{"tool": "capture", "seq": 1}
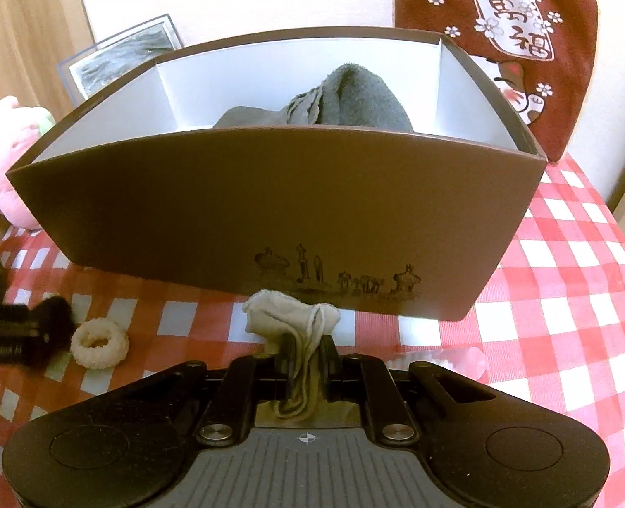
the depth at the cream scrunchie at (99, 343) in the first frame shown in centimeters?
17.9 cm
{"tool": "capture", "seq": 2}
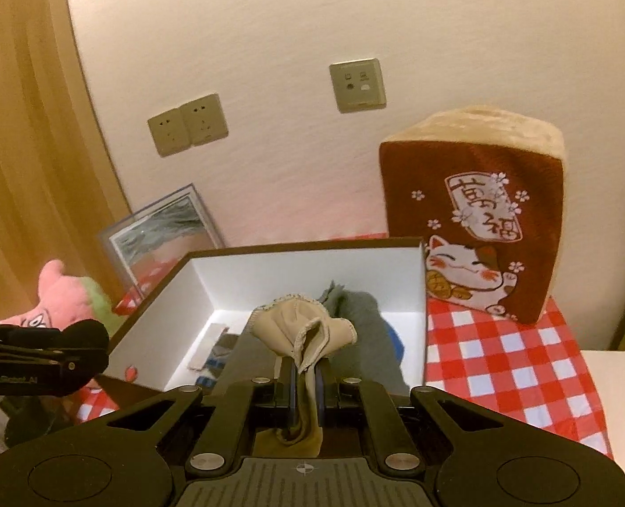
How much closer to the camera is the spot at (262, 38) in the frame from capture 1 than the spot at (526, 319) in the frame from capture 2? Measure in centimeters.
8.2 cm
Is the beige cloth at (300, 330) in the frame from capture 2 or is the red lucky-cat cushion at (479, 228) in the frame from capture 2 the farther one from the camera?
the red lucky-cat cushion
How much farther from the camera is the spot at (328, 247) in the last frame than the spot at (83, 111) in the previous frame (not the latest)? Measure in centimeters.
19.5 cm
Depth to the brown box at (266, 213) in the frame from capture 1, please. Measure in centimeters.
13.3 cm
